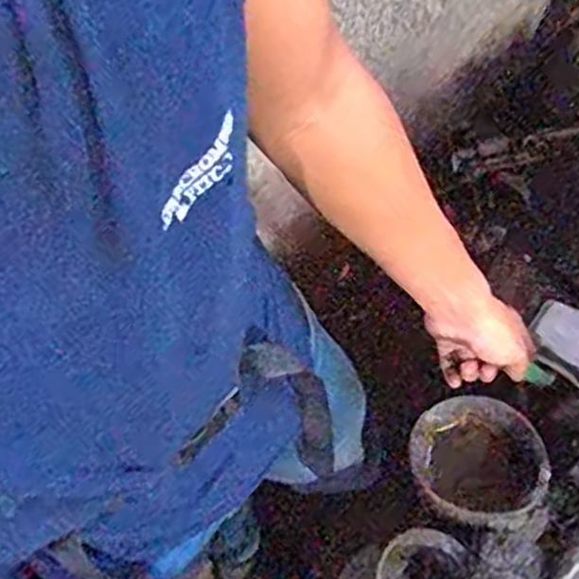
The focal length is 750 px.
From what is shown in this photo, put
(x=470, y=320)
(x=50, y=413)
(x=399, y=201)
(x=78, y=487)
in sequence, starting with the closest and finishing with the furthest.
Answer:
(x=50, y=413), (x=78, y=487), (x=399, y=201), (x=470, y=320)

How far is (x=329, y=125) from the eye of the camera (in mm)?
457

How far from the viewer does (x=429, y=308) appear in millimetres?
593

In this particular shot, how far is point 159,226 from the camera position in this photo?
290 millimetres

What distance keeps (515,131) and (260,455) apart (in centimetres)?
118.5

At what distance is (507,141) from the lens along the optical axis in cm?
152.5

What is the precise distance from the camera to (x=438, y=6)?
4.120 ft

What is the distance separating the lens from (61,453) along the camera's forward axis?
0.34 meters

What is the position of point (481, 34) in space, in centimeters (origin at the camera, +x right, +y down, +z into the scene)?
(36.9, -49.1, 143.7)

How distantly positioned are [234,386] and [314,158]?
151 millimetres

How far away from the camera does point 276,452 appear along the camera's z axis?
568 millimetres

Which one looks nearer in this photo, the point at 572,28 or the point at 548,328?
the point at 548,328

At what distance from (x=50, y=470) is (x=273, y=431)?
21.9cm

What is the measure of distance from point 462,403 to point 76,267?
526 millimetres

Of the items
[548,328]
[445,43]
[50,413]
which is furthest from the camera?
[445,43]

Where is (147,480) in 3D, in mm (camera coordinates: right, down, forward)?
(-81, 108, 433)

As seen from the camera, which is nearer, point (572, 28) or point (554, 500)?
point (554, 500)

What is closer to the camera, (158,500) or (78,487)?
(78,487)

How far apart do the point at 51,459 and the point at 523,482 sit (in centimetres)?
47.8

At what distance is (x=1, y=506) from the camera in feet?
1.05

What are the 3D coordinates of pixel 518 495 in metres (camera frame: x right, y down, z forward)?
(0.206, 0.185, 0.672)

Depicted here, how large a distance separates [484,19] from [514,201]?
1.175 ft

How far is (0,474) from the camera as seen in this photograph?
1.001ft
